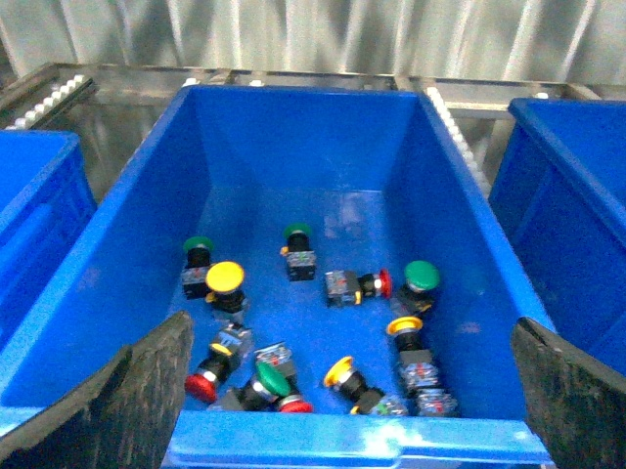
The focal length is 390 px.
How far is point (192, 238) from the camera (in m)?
0.514
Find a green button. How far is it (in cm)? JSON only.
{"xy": [274, 380], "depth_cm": 34.1}
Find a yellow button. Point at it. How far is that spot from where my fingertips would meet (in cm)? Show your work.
Where the fingertips would meet: at (346, 323), depth ≈ 10.2 cm
Yellow button: at (226, 277), depth ≈ 42.7 cm
Ahead = object depth − fingertip depth = 42.7 − 10.2 = 32.5 cm
Right of the fingertips ≈ -10.3 cm
Down from the fingertips ≈ 1.9 cm
Total distance = √(ahead² + right² + down²) = √(32.5² + (-10.3)² + 1.9²) = 34.1 cm
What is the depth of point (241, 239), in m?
0.565
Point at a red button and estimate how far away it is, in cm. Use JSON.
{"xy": [200, 388], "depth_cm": 34.9}
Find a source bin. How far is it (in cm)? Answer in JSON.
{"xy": [293, 446], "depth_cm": 19.6}
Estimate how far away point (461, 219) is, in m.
0.391
